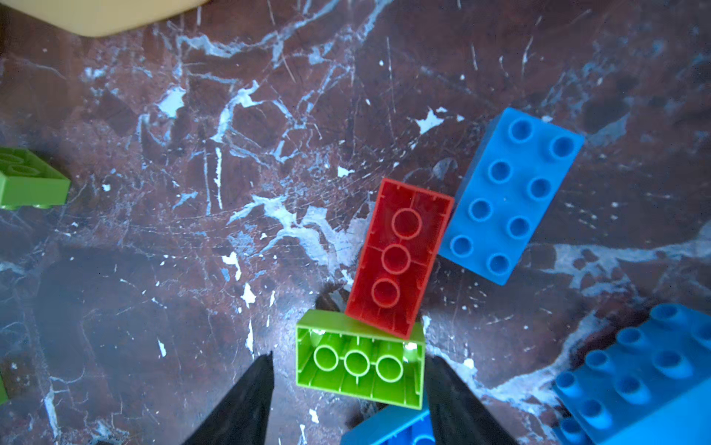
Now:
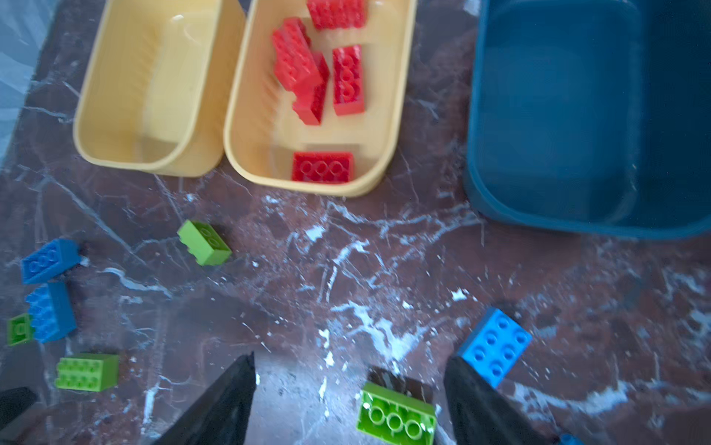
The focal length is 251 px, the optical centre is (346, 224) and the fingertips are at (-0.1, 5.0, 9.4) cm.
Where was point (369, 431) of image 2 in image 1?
[317, 385]
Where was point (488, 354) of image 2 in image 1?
[499, 200]
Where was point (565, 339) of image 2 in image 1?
[648, 134]
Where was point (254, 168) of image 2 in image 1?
out of view
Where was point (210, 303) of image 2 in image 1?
[70, 265]
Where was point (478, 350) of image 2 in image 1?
[477, 199]
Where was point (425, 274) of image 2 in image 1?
[363, 105]
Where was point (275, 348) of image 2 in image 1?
[171, 301]
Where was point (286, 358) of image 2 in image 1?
[189, 310]
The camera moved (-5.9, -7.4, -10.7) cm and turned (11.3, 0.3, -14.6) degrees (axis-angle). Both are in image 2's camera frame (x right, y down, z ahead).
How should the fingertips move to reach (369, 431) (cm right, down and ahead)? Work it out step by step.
In image 1: (317, 385)
Lens distortion: small
Corrected for the turn = (317, 385) rotated by (-11.3, -0.3, 14.6) degrees = (258, 450)
Disparity in x = 258 - 369 = -111 px
Pixels from centre = 258 - 346 = -88 px
Depth = (focal length * move right - pixels from centre * move ahead) / disparity = (251 * (-5.9) - (-88) * (-10.7)) / (-111) = (-1480.9 - 941.6) / (-111) = -2422.5 / (-111) = 21.8 cm
Right of the camera: about 2.0 cm
Down from the camera: about 16.9 cm
Offset = (right, down, depth) - fingertips = (2.0, 16.9, 21.8) - (-0.1, 5.0, 9.4) = (2.1, 11.9, 12.4) cm
Between the fingers? no
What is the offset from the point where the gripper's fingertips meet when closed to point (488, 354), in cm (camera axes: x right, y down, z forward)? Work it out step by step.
In image 1: (499, 200)
Lens distortion: small, but non-square pixels can throw off triangulation
Estimated depth: about 21.0 cm
Right of the camera: about 12.0 cm
Down from the camera: about 10.2 cm
Offset = (right, down, depth) - fingertips = (12.0, 10.2, 21.0) - (-0.1, 5.0, 9.4) = (12.1, 5.2, 11.6) cm
Between the fingers? no
